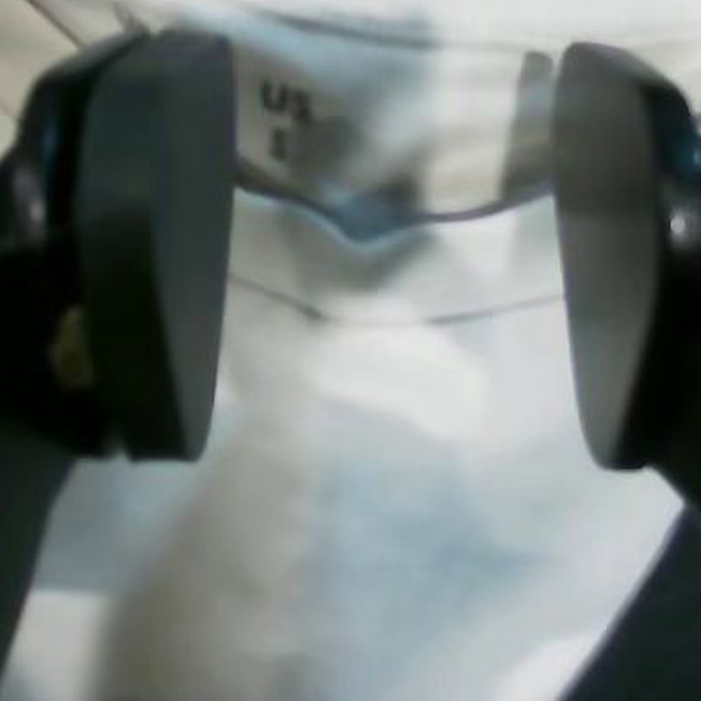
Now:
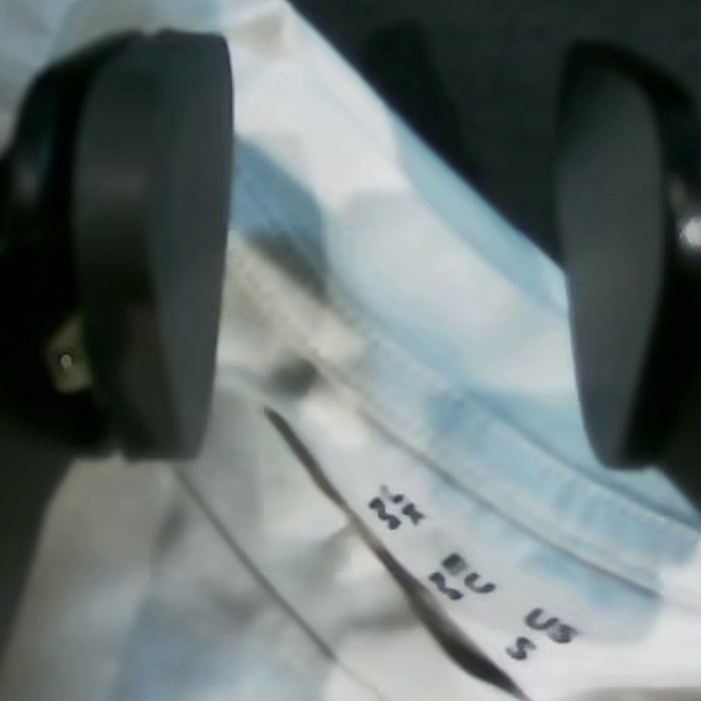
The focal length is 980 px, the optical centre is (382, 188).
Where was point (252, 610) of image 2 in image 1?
hidden
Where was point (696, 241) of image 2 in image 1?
on the gripper
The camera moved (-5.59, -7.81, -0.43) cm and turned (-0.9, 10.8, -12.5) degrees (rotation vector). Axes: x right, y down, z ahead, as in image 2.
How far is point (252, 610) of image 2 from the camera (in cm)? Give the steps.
Same point in image 1: hidden, so can't triangulate
Depth by eye: about 15.4 cm
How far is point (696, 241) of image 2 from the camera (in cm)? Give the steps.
Same point in image 1: it moves with the camera, so can't triangulate
Depth by eye: about 7.8 cm
